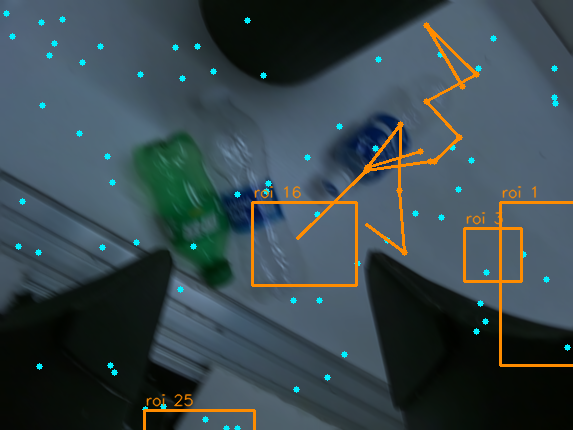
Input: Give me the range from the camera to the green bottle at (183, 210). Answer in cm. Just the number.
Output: 32.5
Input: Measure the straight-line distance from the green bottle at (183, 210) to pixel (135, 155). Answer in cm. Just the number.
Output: 6.8
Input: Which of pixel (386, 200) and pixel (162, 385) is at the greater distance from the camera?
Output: pixel (386, 200)
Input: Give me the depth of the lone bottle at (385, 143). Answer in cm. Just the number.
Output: 41.1
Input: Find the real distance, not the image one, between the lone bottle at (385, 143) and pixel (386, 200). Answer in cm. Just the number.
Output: 10.1
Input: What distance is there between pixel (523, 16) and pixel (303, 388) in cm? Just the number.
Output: 70.5
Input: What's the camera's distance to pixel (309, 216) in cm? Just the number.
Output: 44.1
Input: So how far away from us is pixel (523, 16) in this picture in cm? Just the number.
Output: 60.3
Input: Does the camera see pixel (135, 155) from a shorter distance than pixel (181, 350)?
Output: yes
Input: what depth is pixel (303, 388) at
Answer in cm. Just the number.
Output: 44.0
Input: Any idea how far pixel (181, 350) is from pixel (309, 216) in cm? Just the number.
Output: 21.4
